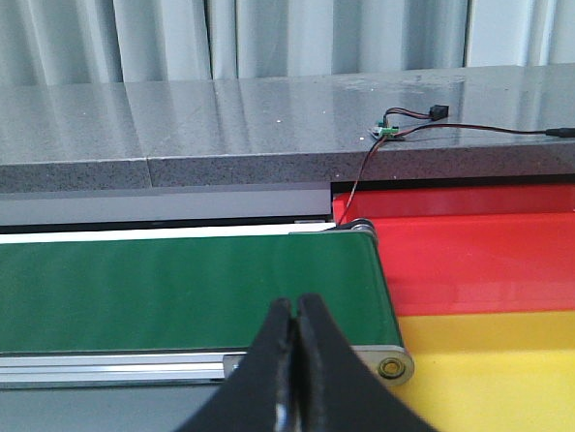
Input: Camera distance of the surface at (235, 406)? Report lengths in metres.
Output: 0.071 metres.
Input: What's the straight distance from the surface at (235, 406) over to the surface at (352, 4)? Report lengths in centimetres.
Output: 122.2 centimetres.
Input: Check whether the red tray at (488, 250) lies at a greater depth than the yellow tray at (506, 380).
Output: Yes.
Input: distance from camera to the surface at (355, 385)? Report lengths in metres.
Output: 0.076 metres.
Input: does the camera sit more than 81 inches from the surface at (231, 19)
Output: No.
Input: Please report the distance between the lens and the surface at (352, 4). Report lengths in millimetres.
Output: 1153 millimetres.
